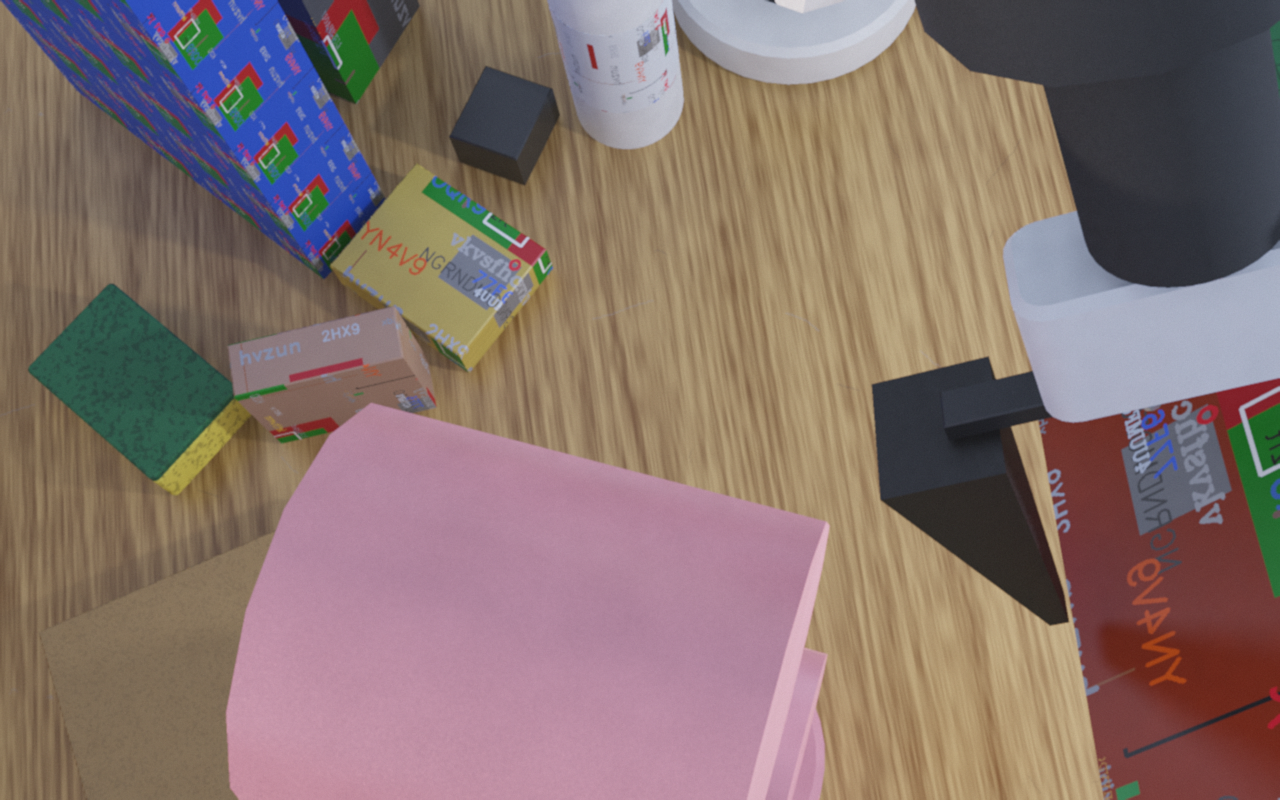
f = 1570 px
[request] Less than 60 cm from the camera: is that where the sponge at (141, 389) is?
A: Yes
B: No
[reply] B
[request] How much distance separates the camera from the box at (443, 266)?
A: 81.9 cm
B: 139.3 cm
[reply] A
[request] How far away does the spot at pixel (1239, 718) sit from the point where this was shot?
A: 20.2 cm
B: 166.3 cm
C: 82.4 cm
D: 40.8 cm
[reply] D
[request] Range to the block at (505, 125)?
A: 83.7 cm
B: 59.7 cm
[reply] A
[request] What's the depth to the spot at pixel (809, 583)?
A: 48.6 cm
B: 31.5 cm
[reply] B
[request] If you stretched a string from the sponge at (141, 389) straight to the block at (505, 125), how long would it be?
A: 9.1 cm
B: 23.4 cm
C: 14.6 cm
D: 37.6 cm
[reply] B
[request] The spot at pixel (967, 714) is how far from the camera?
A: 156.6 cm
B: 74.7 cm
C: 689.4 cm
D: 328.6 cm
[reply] B
